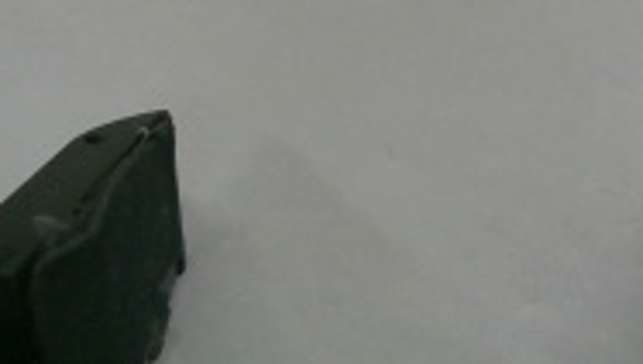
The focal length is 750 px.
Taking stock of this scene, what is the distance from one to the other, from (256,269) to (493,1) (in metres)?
0.06

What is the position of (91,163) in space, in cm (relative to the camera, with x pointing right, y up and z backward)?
(-2.4, 0.2, -8.1)

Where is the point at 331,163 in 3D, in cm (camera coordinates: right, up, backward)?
(0.2, 0.3, -11.6)

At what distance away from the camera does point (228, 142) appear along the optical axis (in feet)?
0.38

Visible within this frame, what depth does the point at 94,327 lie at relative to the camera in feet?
0.24

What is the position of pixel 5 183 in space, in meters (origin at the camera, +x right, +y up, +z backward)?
(-0.043, 0.000, -0.108)

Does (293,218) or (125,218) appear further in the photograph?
(293,218)

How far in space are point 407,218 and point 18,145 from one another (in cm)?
5.7

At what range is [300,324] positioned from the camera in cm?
10.7

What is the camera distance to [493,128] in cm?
11.6

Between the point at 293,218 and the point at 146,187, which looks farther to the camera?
the point at 293,218

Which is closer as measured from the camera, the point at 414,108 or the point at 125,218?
the point at 125,218

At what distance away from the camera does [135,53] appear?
0.416ft

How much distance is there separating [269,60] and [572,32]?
0.05m

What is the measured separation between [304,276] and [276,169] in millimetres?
17

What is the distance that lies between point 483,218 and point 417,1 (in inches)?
1.59

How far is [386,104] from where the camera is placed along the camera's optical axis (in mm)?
119

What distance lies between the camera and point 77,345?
0.229ft

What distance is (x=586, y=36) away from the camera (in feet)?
0.40

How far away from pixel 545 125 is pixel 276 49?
46mm

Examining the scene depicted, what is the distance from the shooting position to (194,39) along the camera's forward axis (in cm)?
12.7
